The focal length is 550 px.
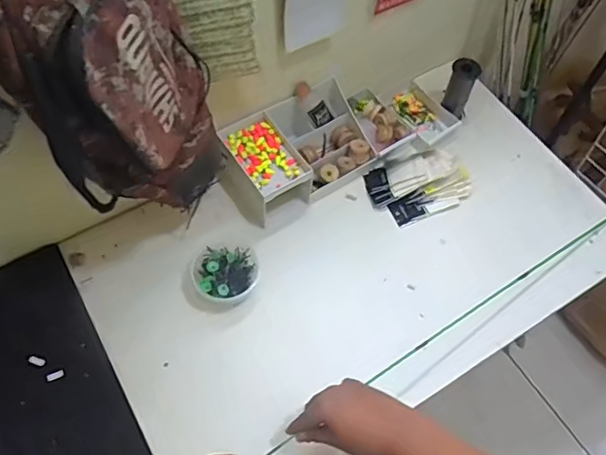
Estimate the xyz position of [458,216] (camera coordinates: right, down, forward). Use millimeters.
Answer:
(266, -18, 933)

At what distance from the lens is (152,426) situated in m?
0.734

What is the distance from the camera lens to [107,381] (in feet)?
2.477

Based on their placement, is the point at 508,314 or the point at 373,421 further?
the point at 508,314

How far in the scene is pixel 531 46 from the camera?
0.957 meters

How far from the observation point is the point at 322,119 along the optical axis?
92.6cm

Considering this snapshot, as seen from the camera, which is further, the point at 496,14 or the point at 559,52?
the point at 559,52

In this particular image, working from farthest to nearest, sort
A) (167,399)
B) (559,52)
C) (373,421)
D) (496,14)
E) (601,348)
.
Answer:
1. (601,348)
2. (559,52)
3. (496,14)
4. (167,399)
5. (373,421)

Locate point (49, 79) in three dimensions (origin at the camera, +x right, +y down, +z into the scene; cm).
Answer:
(-21.3, -12.4, 45.8)

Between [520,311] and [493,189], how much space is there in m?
0.231

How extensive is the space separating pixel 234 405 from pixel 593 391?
1.109m

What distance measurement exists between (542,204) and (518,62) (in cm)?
25.8

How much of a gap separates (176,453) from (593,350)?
123.0 cm

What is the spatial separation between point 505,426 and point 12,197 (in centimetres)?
131.8

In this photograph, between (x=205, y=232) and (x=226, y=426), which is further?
(x=205, y=232)

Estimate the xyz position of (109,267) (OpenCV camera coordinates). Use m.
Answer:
(-0.298, 0.062, 0.842)

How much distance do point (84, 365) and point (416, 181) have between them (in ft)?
1.887

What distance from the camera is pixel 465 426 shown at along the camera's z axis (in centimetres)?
150.8

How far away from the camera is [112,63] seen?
0.479 metres

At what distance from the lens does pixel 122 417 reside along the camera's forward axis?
0.733 m

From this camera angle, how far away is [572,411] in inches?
56.56

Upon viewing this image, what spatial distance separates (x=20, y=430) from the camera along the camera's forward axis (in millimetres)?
706

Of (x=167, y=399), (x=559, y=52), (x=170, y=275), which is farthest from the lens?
(x=559, y=52)
